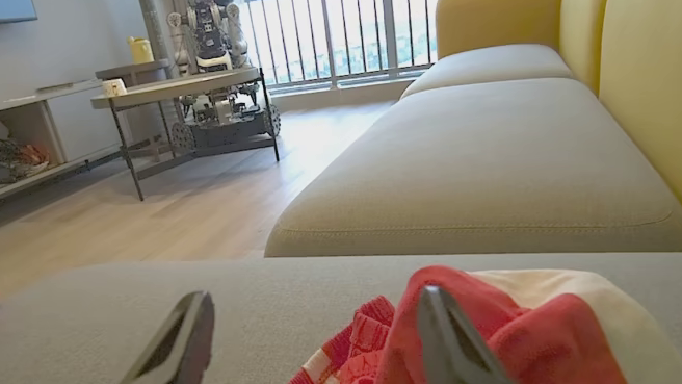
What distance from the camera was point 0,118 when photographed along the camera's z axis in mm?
2327

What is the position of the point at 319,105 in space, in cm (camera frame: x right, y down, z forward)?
(-15.4, -61.2, 371.3)

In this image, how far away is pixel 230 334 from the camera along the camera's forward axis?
38.3 cm

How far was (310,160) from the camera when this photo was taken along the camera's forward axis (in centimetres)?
239.5

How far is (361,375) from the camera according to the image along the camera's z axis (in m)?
0.238

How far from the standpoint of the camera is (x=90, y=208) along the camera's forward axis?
2162mm

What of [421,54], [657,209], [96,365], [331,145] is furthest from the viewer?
[421,54]

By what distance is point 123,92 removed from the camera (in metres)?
2.079

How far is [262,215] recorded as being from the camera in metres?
1.773

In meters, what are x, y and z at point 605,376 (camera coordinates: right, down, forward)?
(0.077, 0.054, 0.152)

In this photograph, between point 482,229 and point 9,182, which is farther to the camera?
point 9,182

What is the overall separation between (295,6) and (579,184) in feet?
10.881

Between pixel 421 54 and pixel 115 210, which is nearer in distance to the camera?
pixel 115 210

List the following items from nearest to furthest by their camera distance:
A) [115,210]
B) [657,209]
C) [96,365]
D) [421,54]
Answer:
[96,365] < [657,209] < [115,210] < [421,54]

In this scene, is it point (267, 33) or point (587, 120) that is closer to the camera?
point (587, 120)

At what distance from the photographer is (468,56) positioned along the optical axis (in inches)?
85.96

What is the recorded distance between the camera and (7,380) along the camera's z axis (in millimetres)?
370

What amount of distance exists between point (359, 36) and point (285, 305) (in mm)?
3418

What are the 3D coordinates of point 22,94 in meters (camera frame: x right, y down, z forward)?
(-1.580, -0.487, 2.465)

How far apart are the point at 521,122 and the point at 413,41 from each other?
270.1 centimetres

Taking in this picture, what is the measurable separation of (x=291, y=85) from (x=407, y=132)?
9.609 feet

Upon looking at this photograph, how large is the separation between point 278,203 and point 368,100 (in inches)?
74.49

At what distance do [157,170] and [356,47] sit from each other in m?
1.858
